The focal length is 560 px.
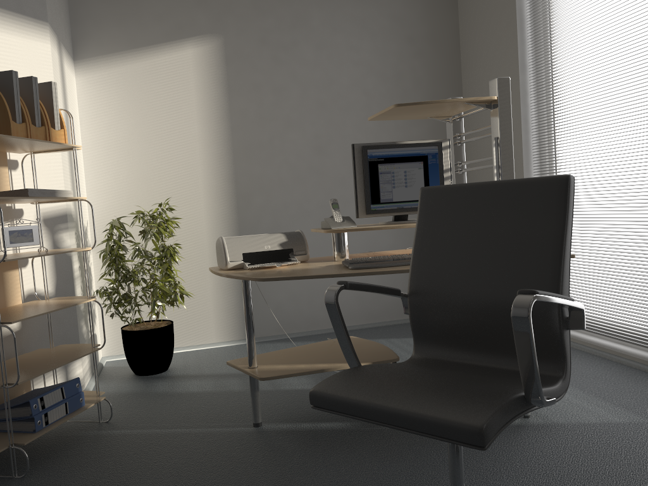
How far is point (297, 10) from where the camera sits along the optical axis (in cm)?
431

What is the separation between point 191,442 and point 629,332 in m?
2.48

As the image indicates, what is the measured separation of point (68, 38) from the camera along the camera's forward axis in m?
3.80

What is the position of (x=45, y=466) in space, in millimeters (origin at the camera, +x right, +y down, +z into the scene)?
(-1170, 936, 2355)

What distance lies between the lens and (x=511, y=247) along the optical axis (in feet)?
5.30

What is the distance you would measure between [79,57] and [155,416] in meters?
2.58

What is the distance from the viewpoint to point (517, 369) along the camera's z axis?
160 centimetres

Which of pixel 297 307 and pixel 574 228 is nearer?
pixel 574 228

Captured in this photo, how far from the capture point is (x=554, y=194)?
1.57 m

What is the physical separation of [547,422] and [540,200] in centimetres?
129

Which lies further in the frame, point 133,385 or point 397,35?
point 397,35

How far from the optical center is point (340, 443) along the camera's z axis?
2379 mm

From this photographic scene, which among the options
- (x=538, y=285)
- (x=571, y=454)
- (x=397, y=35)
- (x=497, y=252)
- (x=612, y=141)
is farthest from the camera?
(x=397, y=35)

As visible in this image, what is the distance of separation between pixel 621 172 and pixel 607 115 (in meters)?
0.45

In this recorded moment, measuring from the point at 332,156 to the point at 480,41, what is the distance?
1.45 meters

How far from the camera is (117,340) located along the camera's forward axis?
4088 millimetres

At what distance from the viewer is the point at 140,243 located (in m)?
4.10

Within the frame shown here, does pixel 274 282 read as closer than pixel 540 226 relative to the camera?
No

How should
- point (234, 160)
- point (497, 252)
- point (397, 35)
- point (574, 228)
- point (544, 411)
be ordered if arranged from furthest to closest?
point (397, 35), point (234, 160), point (574, 228), point (544, 411), point (497, 252)

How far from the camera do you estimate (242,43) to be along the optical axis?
13.8ft

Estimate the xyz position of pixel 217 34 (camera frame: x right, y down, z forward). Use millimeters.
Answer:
(-793, -1550, 4171)

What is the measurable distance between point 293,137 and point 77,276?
6.16 ft

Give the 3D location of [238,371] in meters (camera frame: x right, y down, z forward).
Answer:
(-0.54, 0.81, 3.57)
